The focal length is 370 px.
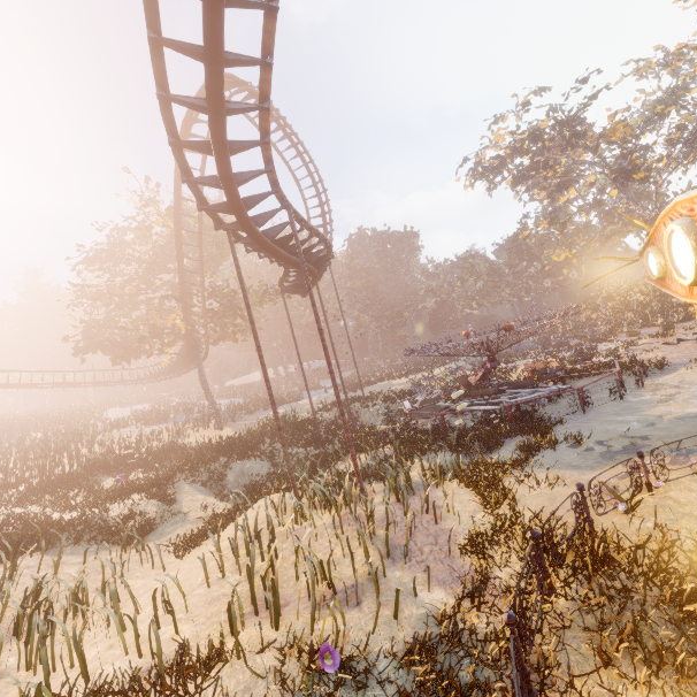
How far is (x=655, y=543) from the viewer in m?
6.86

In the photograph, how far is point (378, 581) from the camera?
738 centimetres

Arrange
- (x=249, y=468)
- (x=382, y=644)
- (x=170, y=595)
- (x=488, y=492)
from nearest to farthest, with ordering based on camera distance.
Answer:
1. (x=382, y=644)
2. (x=170, y=595)
3. (x=488, y=492)
4. (x=249, y=468)

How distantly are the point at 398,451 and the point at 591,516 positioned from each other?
7.31m

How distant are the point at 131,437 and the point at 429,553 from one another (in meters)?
29.9

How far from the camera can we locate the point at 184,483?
1712 cm

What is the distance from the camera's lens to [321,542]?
9237mm

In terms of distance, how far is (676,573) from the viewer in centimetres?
583

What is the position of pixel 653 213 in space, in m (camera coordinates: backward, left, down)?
(-39.13, -32.59, -14.41)

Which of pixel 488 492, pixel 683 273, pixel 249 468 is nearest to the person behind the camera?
pixel 683 273

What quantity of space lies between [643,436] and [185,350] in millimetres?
32424

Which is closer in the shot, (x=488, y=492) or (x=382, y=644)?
(x=382, y=644)

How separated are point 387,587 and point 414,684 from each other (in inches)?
83.9

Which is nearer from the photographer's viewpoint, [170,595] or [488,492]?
[170,595]

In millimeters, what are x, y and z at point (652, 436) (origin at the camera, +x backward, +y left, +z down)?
(-11271, -9350, 2703)

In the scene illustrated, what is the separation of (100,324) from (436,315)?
1951 inches

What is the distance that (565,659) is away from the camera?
5395 mm

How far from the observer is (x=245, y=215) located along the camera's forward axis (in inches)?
390

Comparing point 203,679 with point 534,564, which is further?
point 534,564

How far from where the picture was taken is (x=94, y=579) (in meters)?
10.9

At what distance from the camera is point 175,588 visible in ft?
29.0

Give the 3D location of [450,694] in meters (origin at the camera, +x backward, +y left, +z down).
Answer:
(-5.21, -1.44, 4.89)

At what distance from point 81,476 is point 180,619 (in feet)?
57.2
